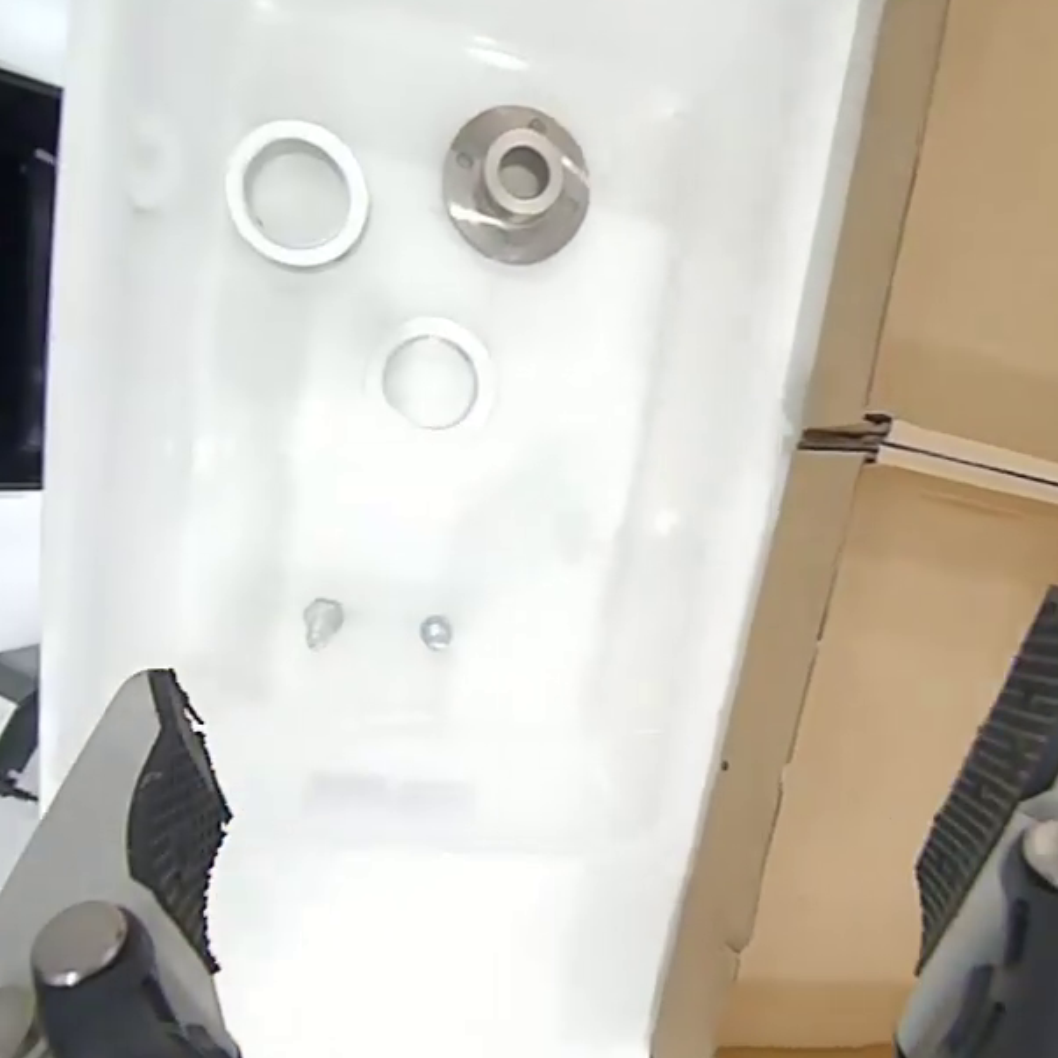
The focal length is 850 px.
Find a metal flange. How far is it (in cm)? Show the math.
Location: (518, 183)
Edge pixels: (462, 238), (568, 132)
Size in pixels = sqrt((568 - 462)^2 + (238 - 132)^2) = 150 px
True size: about 5.6 cm
Depth = focal length * true size / size in pixels = 850 * 5.6 / 150 = 31.7 cm
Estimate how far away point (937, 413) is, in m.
0.391
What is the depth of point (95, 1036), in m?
0.071
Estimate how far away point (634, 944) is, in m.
0.419
